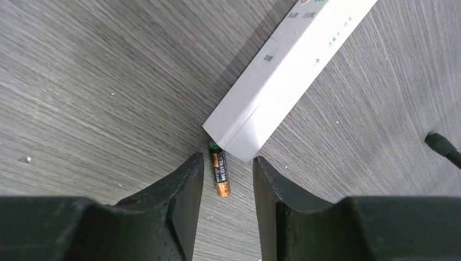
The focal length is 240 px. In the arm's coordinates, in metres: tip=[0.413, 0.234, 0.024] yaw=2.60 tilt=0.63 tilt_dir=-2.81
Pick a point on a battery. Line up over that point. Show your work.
Battery: pixel (223, 181)
Where the gripper would land: (224, 154)
Gap right in the picture ≈ -0.001 m
Gap up in the picture ≈ -0.019 m
Picture right, in the arm's axes = (cos(yaw), sin(yaw)) = (cos(2.60), sin(2.60)) = (-0.857, 0.516)
Picture up, in the arm's axes = (-sin(yaw), cos(yaw)) = (-0.516, -0.857)
Move = gap right × picture right + gap up × picture up = -0.001 × (-0.857, 0.516) + (-0.019) × (-0.516, -0.857) = (0.011, 0.016) m
New position = tip + move = (0.413, 0.234) + (0.011, 0.016) = (0.424, 0.250) m
Length of the move = √(0.011² + 0.016²) = 0.019 m
Lined up before moving (within 0.02 m)? 0.019 < 0.02, so yes
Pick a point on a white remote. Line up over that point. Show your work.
White remote: pixel (316, 27)
Where the gripper would land: (224, 154)
Gap right in the picture ≈ 0.040 m
Gap up in the picture ≈ 0.077 m
Picture right, in the arm's axes = (cos(yaw), sin(yaw)) = (cos(2.60), sin(2.60)) = (-0.857, 0.516)
Picture up, in the arm's axes = (-sin(yaw), cos(yaw)) = (-0.516, -0.857)
Move = gap right × picture right + gap up × picture up = 0.040 × (-0.857, 0.516) + 0.077 × (-0.516, -0.857) = (-0.074, -0.045) m
New position = tip + move = (0.413, 0.234) + (-0.074, -0.045) = (0.339, 0.189) m
Length of the move = √((-0.074)² + (-0.045)²) = 0.087 m
Lined up before moving (within 0.02 m)? 0.087 ≥ 0.02, so no
